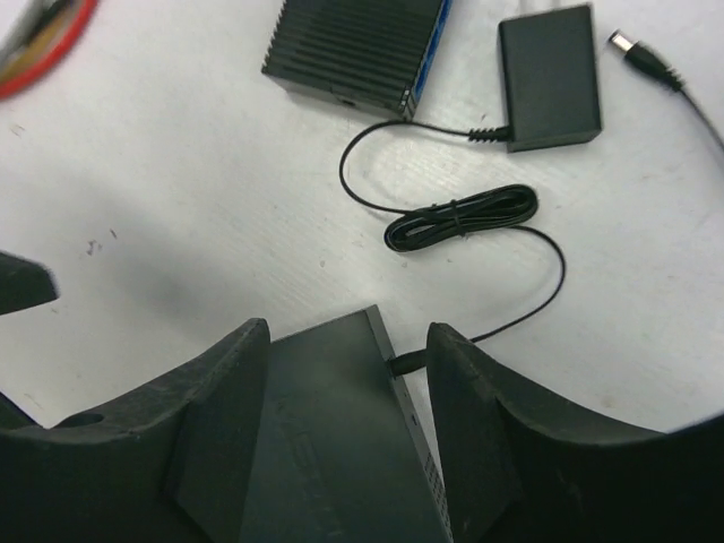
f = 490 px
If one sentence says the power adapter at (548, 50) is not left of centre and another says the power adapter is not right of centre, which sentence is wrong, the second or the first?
the second
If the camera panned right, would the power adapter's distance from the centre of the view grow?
no
